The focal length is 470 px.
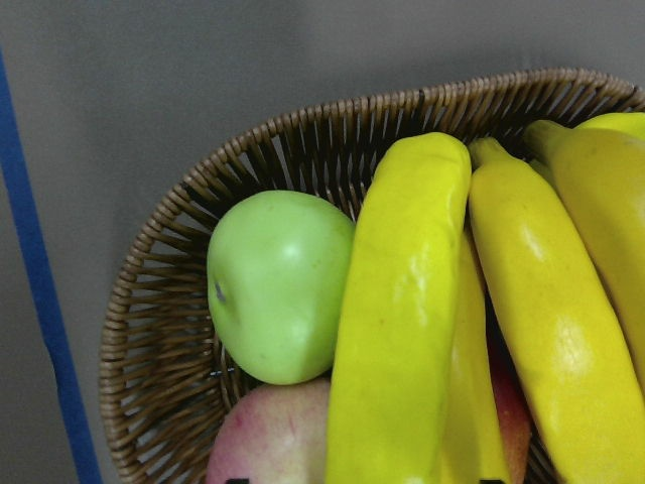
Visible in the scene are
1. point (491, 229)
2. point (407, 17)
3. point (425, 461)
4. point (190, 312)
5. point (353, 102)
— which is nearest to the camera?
point (425, 461)

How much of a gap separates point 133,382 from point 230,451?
0.179 ft

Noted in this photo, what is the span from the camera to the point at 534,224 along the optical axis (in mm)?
155

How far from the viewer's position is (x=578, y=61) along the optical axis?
0.835 feet

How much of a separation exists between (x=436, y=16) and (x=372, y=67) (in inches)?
1.69

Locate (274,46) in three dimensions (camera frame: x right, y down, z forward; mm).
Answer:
(-23, -92, 221)

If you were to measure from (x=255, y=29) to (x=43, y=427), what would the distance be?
0.212m

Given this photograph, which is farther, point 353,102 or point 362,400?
point 353,102

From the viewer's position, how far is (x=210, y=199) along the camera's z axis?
188 mm

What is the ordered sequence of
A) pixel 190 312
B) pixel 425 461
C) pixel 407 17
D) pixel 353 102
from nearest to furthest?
1. pixel 425 461
2. pixel 353 102
3. pixel 190 312
4. pixel 407 17

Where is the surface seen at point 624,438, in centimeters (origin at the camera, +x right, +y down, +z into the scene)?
(9.4, 6.2, 14.4)

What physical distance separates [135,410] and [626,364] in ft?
0.600

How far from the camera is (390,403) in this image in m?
0.129

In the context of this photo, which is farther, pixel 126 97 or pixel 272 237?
pixel 126 97

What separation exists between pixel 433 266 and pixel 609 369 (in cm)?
6.6

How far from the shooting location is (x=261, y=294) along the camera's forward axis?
6.48 inches

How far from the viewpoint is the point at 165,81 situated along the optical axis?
0.697 ft

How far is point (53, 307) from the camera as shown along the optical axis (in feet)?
0.700

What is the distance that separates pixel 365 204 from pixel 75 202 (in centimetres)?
13.8

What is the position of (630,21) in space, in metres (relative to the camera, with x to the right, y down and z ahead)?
(0.172, -0.123, 0.259)

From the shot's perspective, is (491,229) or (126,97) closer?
(491,229)

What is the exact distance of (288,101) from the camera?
22.5 cm

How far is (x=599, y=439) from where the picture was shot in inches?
5.75
